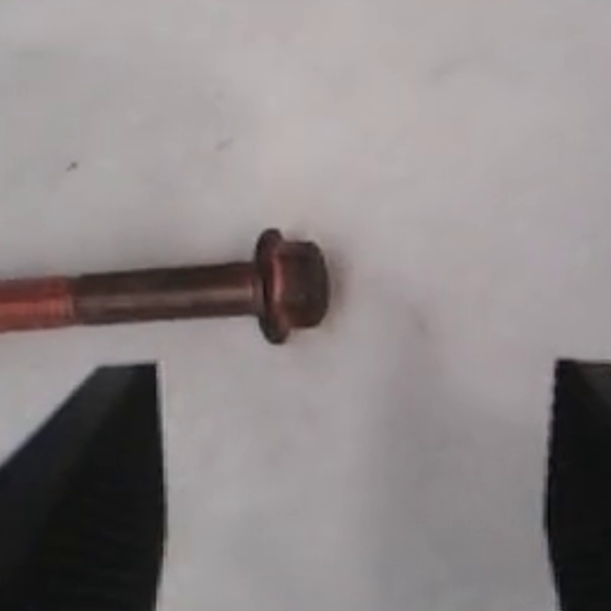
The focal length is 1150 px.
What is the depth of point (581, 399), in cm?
10.5
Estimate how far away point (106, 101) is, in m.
0.240
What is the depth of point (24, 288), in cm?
22.0
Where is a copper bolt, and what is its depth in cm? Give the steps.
Pixel: (131, 295)
Edge pixels: (11, 279), (330, 288)
Span in the image = √((330 − 11)² + (288 − 279)²) = 319 px
Real span ≈ 6.2 cm
Distance from the camera = focal length × real span / span in the image = 1150 × 6.2 / 319 = 22.4 cm
